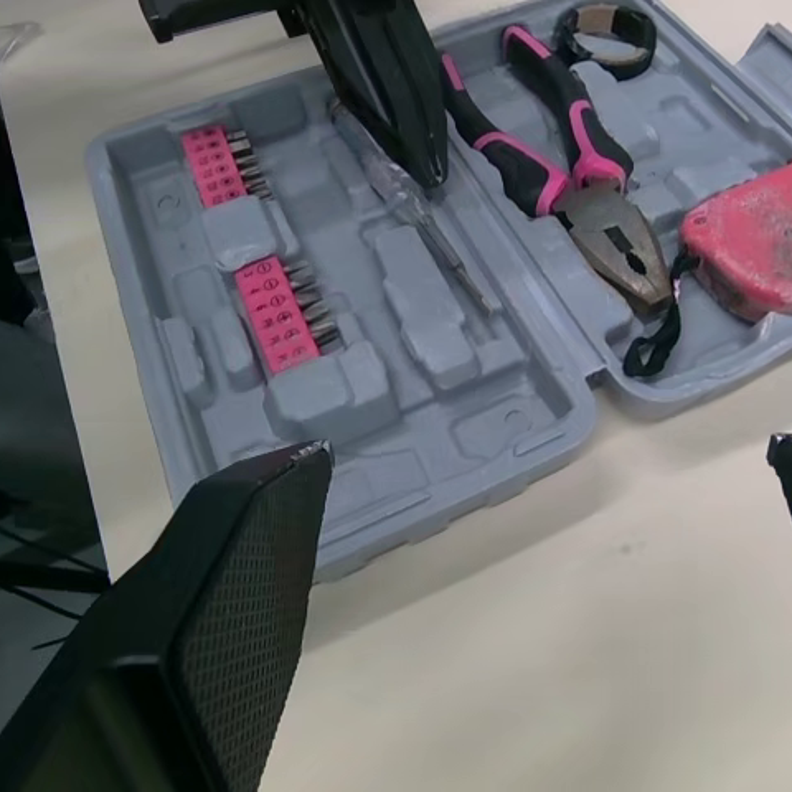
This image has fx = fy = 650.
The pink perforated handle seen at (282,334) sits 21 centimeters from the camera.
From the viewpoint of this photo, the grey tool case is 21 centimeters away.
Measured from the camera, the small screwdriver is 24 centimeters away.
